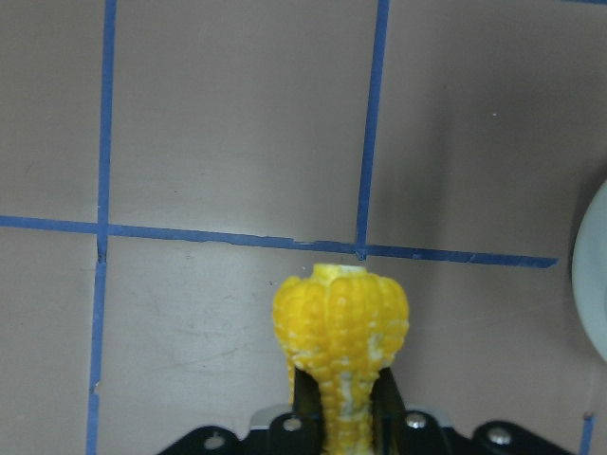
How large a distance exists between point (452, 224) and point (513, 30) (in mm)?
179

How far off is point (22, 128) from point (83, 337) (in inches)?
7.87

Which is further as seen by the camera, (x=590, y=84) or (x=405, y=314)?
(x=590, y=84)

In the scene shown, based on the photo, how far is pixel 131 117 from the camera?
15.54 inches

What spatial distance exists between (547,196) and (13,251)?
0.49 metres

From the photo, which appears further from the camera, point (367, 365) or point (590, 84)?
point (590, 84)

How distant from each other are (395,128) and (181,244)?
22.1cm

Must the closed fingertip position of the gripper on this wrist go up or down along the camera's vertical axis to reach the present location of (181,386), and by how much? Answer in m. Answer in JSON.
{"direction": "down", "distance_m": 0.092}

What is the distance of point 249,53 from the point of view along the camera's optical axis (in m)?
0.39

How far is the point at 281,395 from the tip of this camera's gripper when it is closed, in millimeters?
282

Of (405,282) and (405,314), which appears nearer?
(405,314)

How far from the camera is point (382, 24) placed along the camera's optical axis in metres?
0.39

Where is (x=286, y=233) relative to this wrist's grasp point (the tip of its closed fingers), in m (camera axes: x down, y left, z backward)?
(-0.053, 0.030, -0.245)

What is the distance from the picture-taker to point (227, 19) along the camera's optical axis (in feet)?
1.27

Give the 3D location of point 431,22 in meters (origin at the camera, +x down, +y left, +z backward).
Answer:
(-0.183, -0.110, -0.388)

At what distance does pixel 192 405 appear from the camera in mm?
421

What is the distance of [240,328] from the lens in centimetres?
41.4

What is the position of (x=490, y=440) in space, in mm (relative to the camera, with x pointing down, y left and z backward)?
(50, -43, -103)

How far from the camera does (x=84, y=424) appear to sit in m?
0.42

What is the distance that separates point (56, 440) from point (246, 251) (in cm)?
26.3

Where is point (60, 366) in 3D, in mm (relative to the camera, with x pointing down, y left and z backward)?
(130, 233, -417)

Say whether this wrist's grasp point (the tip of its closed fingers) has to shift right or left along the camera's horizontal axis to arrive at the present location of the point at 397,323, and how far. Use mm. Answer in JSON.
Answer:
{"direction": "right", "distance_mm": 18}

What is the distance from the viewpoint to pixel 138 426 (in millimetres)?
423

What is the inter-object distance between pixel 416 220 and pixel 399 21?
177 mm

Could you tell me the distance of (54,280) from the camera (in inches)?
16.09
